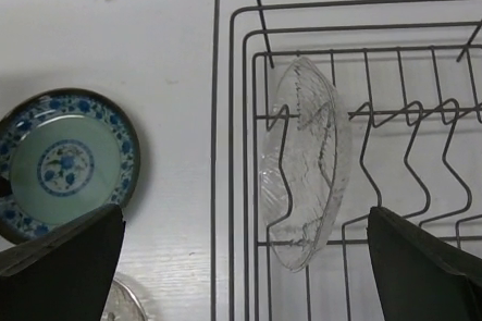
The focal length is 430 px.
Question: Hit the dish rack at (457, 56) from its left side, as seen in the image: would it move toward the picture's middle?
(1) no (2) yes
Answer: 1

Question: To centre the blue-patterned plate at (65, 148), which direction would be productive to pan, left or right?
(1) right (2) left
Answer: 2

